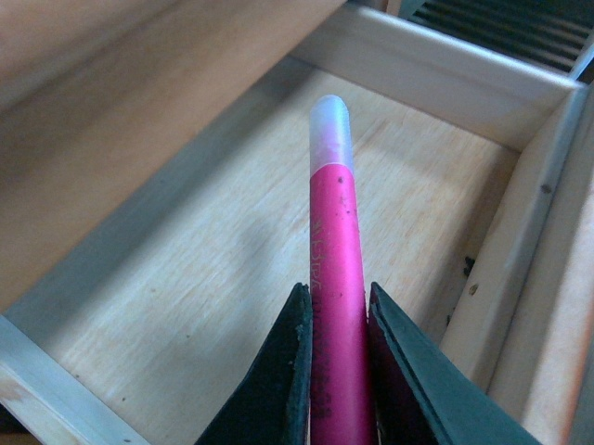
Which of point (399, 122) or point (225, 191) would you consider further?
point (399, 122)

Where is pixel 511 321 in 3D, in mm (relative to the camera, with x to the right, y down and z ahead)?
(103, 45, 176)

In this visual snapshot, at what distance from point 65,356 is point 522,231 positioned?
0.921 feet

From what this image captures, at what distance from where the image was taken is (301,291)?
9.7 cm

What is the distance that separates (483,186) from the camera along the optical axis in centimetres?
31.0

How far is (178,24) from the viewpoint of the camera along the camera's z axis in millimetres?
136

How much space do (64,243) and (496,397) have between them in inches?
7.15

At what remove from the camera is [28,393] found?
6.21 inches

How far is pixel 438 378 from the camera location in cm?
6.5

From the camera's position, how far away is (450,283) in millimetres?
265

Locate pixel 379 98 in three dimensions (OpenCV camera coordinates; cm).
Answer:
(8.2, -12.9, 36.8)

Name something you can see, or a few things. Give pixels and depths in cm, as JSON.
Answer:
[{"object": "marker", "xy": [333, 251], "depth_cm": 10.1}]

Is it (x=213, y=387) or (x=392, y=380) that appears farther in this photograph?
(x=213, y=387)

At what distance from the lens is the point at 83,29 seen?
0.10m

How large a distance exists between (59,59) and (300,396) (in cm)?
9.9

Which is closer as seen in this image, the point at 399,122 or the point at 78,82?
the point at 78,82

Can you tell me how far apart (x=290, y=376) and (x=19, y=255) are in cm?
11.2

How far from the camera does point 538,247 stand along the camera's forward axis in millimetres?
195
